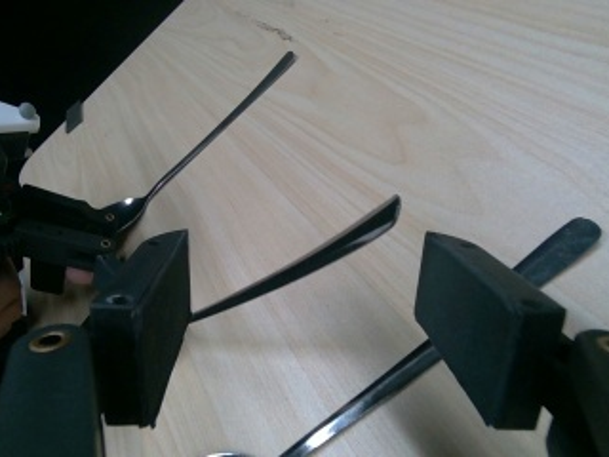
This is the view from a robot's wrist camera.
Along the camera's viewing axis, pixel x=261, y=134 is 242 mm out.
Measured from the camera, pixel x=400, y=157 is 188 mm away.
Pixel x=294, y=427 has a depth from the camera of 150 mm.
Relative to the camera, pixel x=459, y=377 sits at a depth of 88 mm.
From the viewpoint of this photo, pixel x=134, y=71 is 384 mm away.
The camera depth at pixel x=305, y=31 is 274 mm.
The camera depth at pixel x=404, y=58 is 217 mm.
From pixel x=404, y=58 to pixel x=134, y=71 it is 279 mm.
